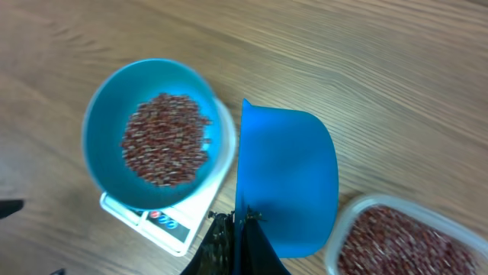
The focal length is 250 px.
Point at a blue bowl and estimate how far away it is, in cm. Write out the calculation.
Pixel: (149, 77)
Endpoints: (151, 59), (151, 208)
Apparent span = 208 - 59 = 149 px
True span: about 16.7 cm
Distance from the camera = focal length * true span / apparent span = 250 * 16.7 / 149 = 28.0 cm
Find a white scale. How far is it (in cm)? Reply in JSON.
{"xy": [168, 225], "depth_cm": 34.3}
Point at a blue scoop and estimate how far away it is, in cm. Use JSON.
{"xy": [287, 172], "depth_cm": 10.0}
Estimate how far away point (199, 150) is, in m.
0.316
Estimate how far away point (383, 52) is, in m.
0.332
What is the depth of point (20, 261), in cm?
40.1
